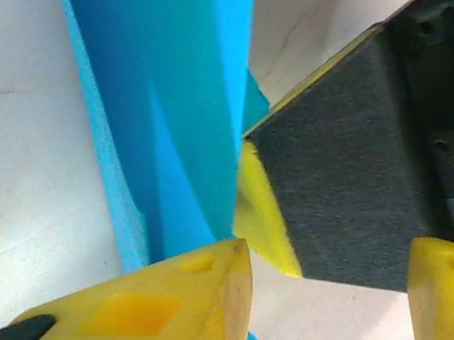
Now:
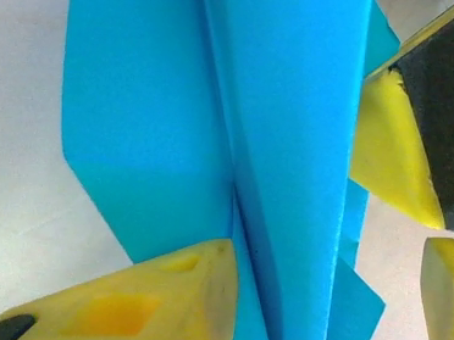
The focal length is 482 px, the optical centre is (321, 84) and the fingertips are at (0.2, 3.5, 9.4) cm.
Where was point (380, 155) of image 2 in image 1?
[245, 215]
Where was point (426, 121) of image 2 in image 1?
[278, 185]
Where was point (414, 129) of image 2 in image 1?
[269, 193]
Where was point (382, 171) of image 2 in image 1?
[248, 229]
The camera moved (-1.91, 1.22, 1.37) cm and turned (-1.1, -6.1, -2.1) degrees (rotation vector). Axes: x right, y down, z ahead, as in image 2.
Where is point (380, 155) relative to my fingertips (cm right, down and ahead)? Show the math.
Match in image 1: (245, 215)
Lens distortion: small
Without the rotation = (245, 215) rotated by (1.1, 6.1, 2.1) degrees = (293, 202)
Disparity in x = 293 − 380 = -87 px
Pixels from centre = 293 − 321 = -28 px
Depth = (focal length × move right − pixels from centre × move ahead) / disparity = (482 × (-1.91) − (-28) × 1.37) / (-87) = (-920.62 − (-38.36)) / (-87) = -882.26 / (-87) = 10.1 cm
Right of the camera = (x − centre x) × depth / focal length = (380 − 321) × 10.1 / 482 = 1.2 cm
Down from the camera = (y − centre y) × depth / focal length = (155 − 84) × 10.1 / 482 = 1.5 cm
Offset = (right, down, depth) − fingertips = (1.2, 1.5, 10.1) − (0.2, 3.5, 9.4) = (1.0, -2.0, 0.7) cm
Would closing now pinch that exact spot? no
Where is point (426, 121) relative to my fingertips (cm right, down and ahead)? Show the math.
Match in image 1: (278, 185)
Lens distortion: small
Without the rotation = (278, 185) rotated by (1.1, 6.1, 2.1) degrees = (326, 174)
Disparity in x = 326 − 426 = -100 px
Pixels from centre = 326 − 321 = 5 px
Depth = (focal length × move right − pixels from centre × move ahead) / disparity = (482 × (-1.91) − 5 × 1.37) / (-100) = (-920.62 − 6.85) / (-100) = -927.47 / (-100) = 9.3 cm
Right of the camera = (x − centre x) × depth / focal length = (426 − 321) × 9.3 / 482 = 2.0 cm
Down from the camera = (y − centre y) × depth / focal length = (121 − 84) × 9.3 / 482 = 0.7 cm
Offset = (right, down, depth) − fingertips = (2.0, 0.7, 9.3) − (0.2, 3.5, 9.4) = (1.8, -2.8, -0.1) cm
Would closing now pinch that exact spot? no
